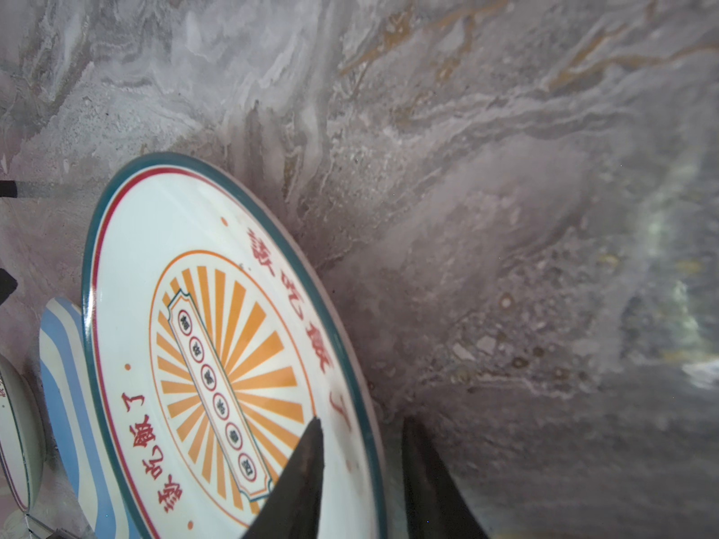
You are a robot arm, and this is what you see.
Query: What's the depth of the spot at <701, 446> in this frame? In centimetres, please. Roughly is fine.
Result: 6 centimetres
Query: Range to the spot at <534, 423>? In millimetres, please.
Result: 78 millimetres
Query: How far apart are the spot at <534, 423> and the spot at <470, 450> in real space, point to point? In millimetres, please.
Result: 20 millimetres
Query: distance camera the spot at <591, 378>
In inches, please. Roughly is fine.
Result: 3 inches
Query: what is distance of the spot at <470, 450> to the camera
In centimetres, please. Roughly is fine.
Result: 9 centimetres
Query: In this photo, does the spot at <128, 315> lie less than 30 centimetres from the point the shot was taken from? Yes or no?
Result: yes
